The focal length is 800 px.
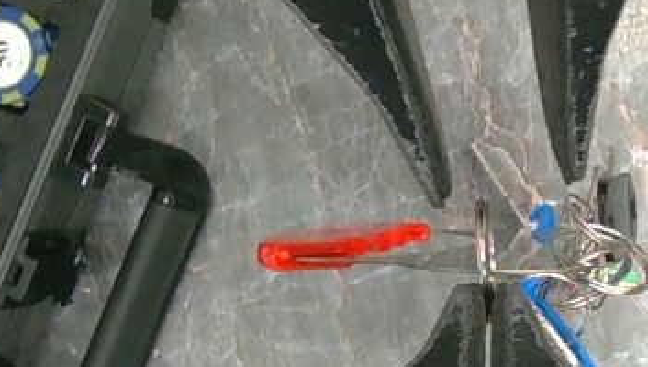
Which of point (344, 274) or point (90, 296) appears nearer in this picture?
point (344, 274)

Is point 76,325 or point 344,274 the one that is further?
point 76,325

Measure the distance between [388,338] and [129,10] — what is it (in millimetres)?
181

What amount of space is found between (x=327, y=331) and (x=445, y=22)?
15.3cm

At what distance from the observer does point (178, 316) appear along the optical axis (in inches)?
15.72

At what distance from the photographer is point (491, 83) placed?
0.355 metres

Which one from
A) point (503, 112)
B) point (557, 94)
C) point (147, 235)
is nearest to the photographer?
point (557, 94)

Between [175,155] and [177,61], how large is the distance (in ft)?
0.172

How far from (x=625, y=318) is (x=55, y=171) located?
25.0 centimetres

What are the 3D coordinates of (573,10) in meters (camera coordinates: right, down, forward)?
(0.038, -0.027, 0.117)

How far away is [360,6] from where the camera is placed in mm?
116

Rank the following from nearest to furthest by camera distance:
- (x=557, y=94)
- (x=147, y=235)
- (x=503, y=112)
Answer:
1. (x=557, y=94)
2. (x=503, y=112)
3. (x=147, y=235)

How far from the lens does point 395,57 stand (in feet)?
0.415

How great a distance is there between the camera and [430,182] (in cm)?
15.4

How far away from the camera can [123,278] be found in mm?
381

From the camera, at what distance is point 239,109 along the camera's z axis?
0.391 metres

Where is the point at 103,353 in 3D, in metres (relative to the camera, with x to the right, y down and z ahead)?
(-0.095, 0.076, 0.383)

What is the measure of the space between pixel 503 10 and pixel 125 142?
17.3 centimetres

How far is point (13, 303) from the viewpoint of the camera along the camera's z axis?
1.193ft

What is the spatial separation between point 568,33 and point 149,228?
0.282m

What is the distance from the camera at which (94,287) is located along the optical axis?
1.348 ft

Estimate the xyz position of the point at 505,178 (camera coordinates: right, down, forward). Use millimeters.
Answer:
(83, -2, 353)
